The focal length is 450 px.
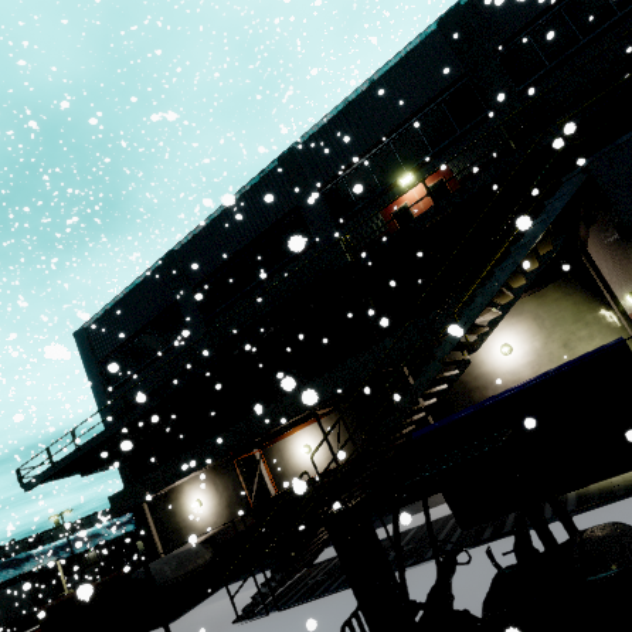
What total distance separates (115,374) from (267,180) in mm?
13658

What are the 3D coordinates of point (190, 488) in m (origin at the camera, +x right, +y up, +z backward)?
(-6.08, -8.50, -22.26)

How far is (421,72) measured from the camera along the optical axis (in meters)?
17.4

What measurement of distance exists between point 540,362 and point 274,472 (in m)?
12.0

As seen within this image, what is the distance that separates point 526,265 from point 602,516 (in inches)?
151

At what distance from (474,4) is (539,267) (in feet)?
38.4

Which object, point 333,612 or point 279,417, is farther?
point 279,417

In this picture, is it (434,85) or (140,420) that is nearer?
(434,85)

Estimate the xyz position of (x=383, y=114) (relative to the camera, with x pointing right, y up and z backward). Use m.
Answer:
(2.71, 7.85, -18.12)

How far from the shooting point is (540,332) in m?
14.7

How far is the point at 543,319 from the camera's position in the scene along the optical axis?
14.7m

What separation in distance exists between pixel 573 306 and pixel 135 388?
69.1 feet

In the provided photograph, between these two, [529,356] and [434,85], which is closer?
[529,356]

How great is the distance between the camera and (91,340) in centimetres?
2654

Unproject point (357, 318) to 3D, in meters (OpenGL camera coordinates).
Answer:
(1.72, -0.12, -17.95)

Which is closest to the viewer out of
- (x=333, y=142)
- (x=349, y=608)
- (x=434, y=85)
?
(x=349, y=608)

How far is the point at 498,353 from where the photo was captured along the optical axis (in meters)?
15.4

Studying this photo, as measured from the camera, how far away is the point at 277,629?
8.21 m

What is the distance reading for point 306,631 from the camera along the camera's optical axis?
7.36 meters

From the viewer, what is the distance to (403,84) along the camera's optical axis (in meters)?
17.8

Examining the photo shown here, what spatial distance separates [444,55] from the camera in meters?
17.0

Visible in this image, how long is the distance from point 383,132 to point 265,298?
27.6 ft

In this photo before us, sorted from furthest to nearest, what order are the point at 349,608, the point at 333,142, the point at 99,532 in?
1. the point at 99,532
2. the point at 333,142
3. the point at 349,608
